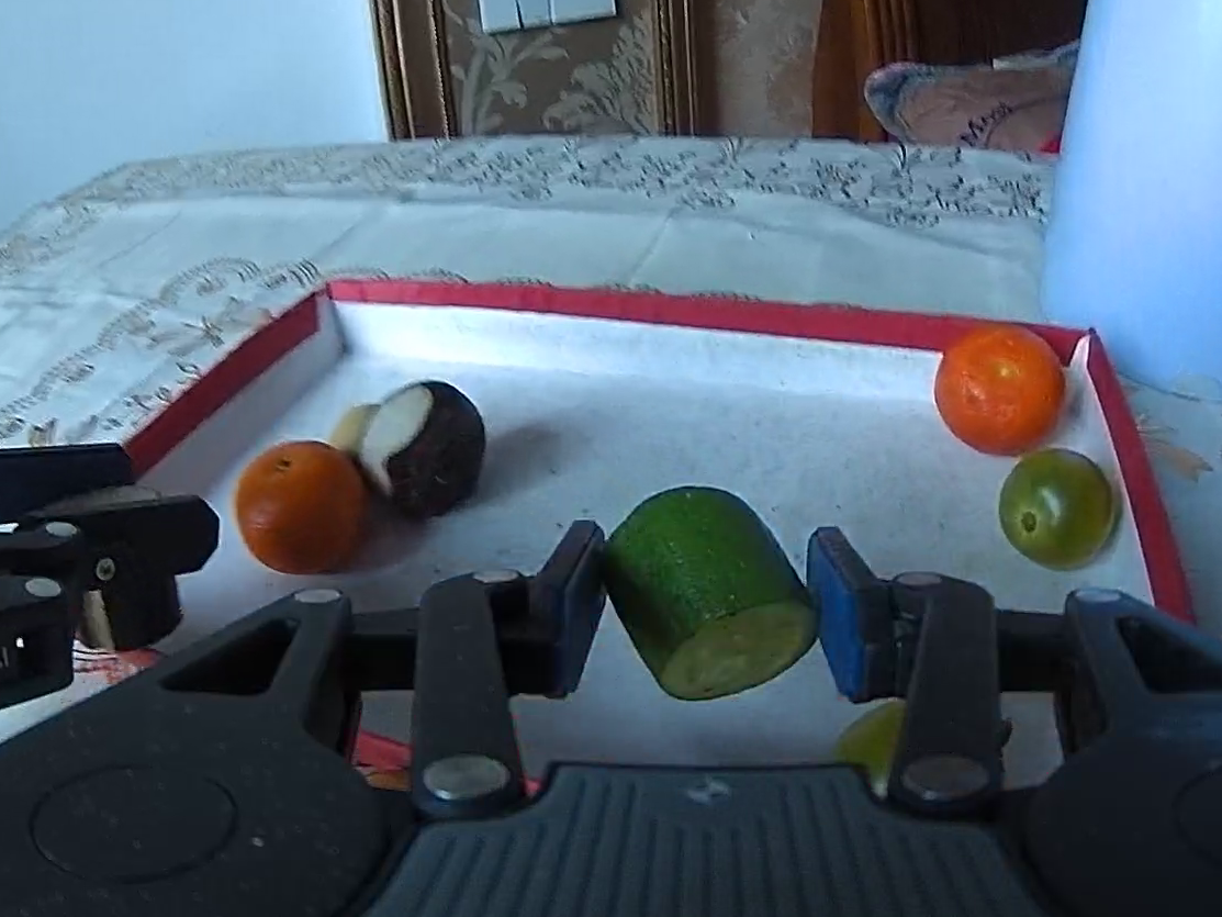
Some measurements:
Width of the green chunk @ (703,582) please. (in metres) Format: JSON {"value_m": 0.03}
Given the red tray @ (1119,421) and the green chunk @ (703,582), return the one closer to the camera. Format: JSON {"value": "green chunk"}
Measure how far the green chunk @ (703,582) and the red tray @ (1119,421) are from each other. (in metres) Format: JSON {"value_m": 0.17}
